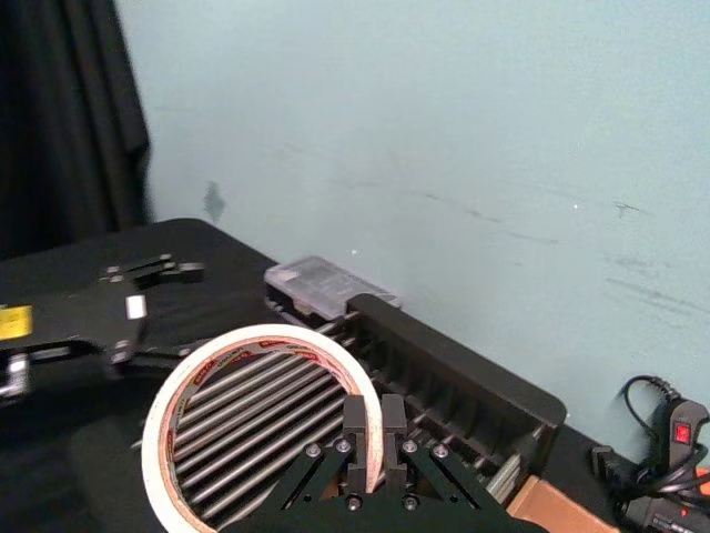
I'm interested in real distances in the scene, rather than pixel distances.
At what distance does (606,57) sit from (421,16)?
17.5 cm

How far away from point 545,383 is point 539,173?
203mm

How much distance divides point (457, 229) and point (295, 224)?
28.1 centimetres

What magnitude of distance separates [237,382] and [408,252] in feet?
0.793

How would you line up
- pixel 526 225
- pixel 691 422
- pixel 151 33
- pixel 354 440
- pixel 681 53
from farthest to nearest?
pixel 151 33
pixel 526 225
pixel 691 422
pixel 681 53
pixel 354 440

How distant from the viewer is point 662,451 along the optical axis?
327 millimetres

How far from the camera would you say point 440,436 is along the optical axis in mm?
389

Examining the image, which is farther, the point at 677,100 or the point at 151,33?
the point at 151,33

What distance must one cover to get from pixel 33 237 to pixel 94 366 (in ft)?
2.011

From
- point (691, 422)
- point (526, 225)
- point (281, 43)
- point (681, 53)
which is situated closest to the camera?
point (681, 53)

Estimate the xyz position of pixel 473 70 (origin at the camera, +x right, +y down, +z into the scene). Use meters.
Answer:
(0.102, -0.179, 0.384)

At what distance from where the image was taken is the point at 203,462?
35.1 centimetres

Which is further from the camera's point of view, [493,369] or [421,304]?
[421,304]

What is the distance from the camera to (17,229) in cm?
86.3

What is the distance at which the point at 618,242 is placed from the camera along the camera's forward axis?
339mm

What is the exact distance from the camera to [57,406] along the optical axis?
0.411 meters

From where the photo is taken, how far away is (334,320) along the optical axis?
420mm

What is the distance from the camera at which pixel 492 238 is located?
419 mm

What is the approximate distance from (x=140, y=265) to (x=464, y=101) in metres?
0.319

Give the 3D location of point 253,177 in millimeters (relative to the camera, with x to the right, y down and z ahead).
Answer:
(-164, -151, 687)

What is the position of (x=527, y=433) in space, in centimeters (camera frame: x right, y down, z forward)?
(12.6, 11.9, 32.3)

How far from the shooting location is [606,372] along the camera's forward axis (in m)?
0.377

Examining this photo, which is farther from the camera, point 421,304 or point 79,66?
point 79,66
